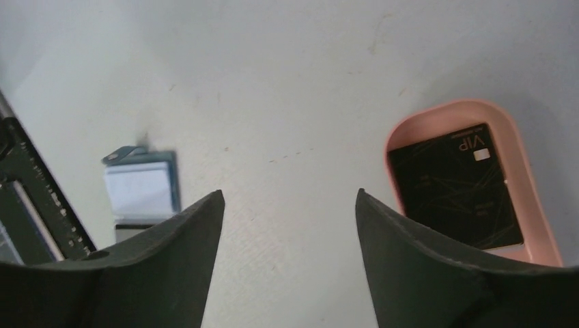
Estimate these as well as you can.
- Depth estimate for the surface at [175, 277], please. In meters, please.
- 0.088 m.
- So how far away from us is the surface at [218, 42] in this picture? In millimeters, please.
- 335 mm.
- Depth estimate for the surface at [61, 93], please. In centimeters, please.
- The camera is 41.1 cm from the surface at [61, 93].
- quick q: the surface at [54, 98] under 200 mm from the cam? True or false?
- False
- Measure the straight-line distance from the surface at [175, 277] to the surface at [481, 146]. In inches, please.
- Around 10.5 in.
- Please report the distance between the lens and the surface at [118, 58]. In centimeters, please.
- Around 37.8 cm.
